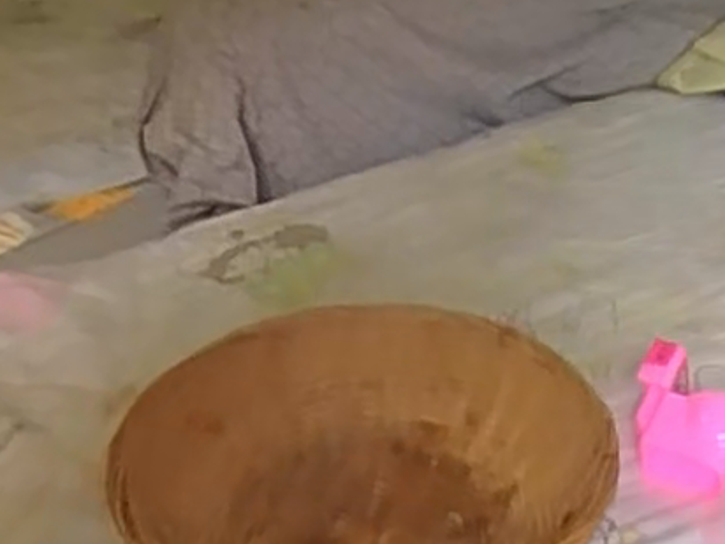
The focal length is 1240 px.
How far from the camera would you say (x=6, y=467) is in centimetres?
74.2

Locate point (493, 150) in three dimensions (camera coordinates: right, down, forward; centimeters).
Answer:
(11.2, -10.4, 106.3)

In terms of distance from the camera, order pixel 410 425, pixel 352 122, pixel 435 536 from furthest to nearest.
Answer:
1. pixel 352 122
2. pixel 410 425
3. pixel 435 536

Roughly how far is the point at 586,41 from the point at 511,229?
29.1 centimetres

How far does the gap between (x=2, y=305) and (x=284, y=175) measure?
0.274m

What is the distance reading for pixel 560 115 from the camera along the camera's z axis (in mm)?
1112

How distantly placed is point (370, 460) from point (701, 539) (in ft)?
0.628

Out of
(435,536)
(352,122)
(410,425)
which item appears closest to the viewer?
(435,536)

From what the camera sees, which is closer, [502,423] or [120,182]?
[502,423]

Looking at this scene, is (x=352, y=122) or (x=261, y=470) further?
(x=352, y=122)

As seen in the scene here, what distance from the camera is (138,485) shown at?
0.618 meters

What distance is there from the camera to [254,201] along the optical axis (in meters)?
1.036

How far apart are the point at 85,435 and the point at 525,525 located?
0.920 ft

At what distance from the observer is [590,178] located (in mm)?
982

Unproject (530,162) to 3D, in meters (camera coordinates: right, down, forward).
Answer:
(0.139, -0.090, 1.025)

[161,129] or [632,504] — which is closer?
[632,504]

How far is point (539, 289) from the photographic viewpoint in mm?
838

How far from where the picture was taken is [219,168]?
1.028 meters

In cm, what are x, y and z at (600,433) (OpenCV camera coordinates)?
(12.4, 8.4, 64.3)

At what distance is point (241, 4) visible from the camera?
3.429ft

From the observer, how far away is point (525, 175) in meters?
1.005

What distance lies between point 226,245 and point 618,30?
1.421 ft

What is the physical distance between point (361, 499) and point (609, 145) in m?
0.464
